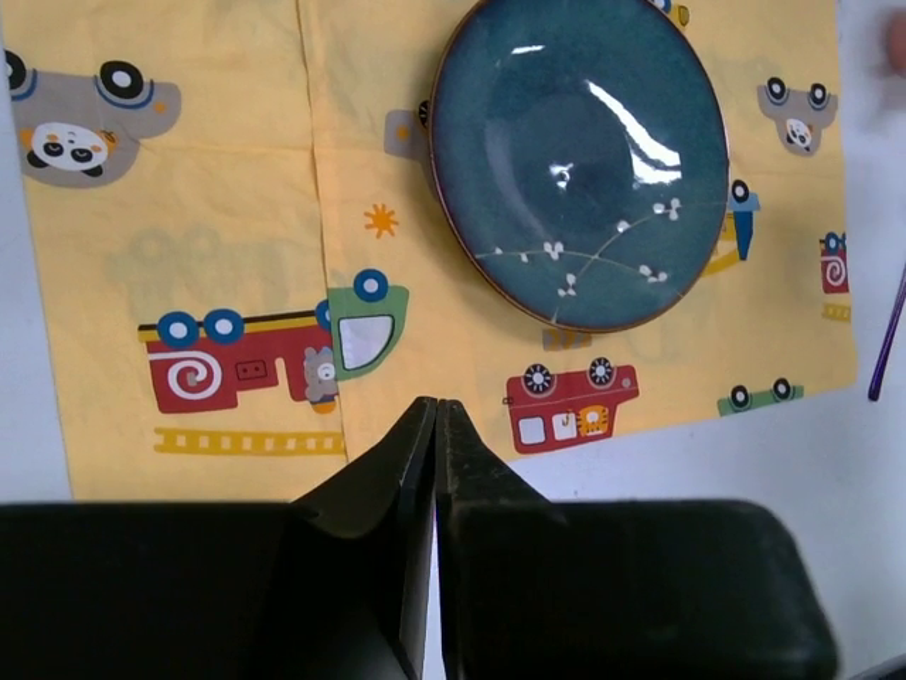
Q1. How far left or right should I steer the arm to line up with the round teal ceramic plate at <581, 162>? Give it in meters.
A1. Right 0.085 meters.

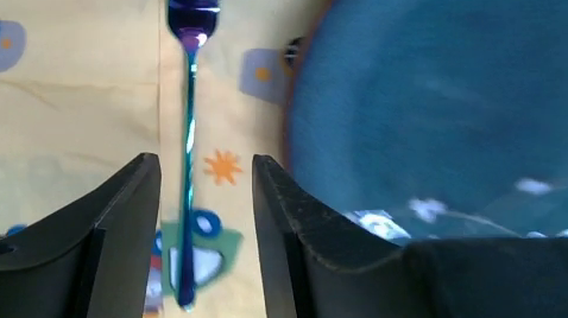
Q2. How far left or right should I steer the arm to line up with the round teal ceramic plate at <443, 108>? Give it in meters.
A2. Right 0.115 meters.

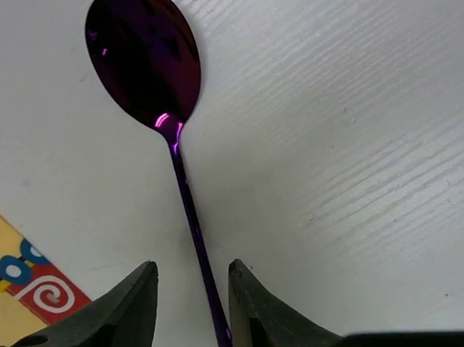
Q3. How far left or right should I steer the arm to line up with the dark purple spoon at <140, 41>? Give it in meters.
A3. Left 0.019 meters.

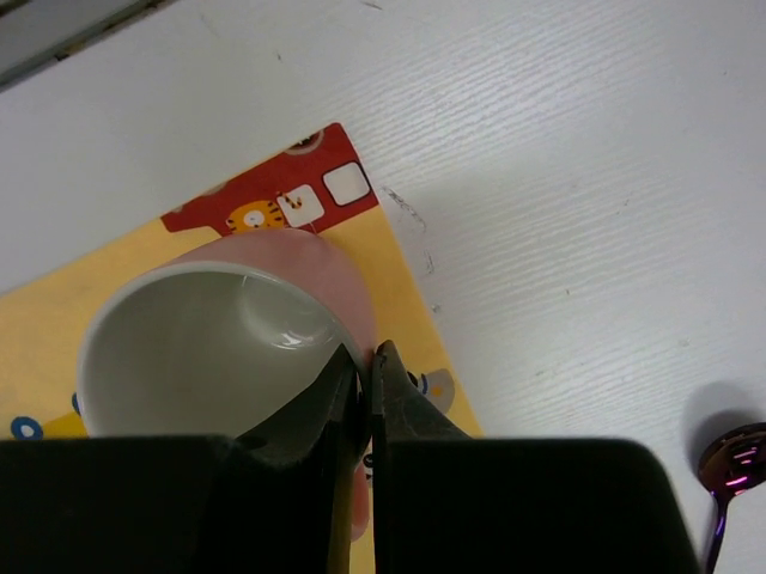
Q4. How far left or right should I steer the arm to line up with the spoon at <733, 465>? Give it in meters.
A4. Right 0.173 meters.

